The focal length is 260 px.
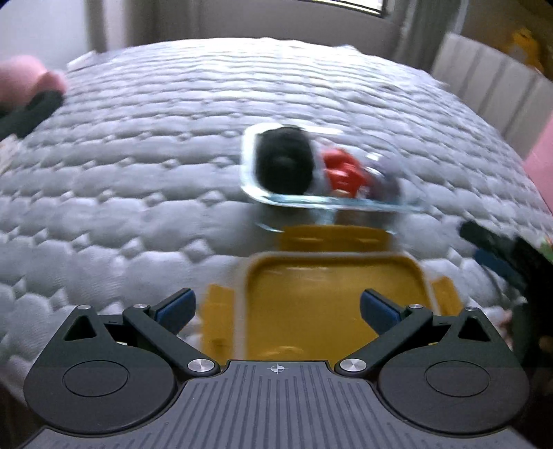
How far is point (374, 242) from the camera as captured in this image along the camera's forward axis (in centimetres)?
24.1

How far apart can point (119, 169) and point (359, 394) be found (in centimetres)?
35.7

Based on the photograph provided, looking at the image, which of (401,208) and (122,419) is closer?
(122,419)

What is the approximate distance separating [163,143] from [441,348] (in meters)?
0.386

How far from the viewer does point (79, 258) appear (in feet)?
0.668

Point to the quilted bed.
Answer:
(138, 180)

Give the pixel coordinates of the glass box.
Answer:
[331, 204]

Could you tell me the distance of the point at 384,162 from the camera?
252 mm

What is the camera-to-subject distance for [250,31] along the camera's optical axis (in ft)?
5.105

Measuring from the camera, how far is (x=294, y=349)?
17.5cm

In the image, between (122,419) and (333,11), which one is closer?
(122,419)

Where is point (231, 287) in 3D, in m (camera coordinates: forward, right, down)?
(0.207, -0.037, 0.049)

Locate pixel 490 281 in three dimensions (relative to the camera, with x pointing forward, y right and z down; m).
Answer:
(0.228, 0.260, 0.065)

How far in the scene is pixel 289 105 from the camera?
45.2 cm

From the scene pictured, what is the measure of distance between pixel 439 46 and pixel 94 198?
7.761ft

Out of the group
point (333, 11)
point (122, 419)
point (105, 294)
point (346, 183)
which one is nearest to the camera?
point (122, 419)

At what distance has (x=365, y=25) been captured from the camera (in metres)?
1.462

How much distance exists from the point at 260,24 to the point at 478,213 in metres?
1.991

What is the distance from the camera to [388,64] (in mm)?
928
